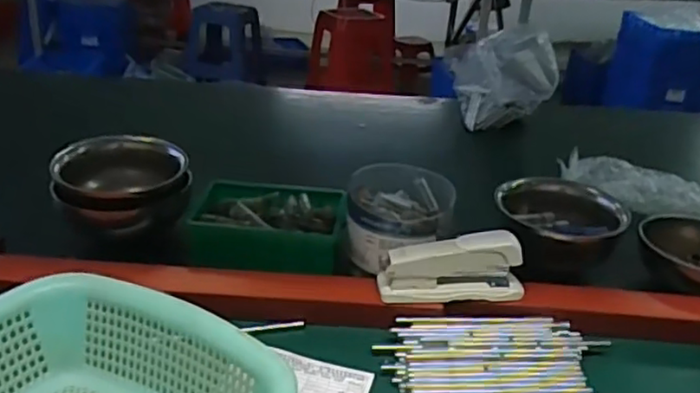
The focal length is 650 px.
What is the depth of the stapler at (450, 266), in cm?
55.3
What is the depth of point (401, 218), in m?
0.567
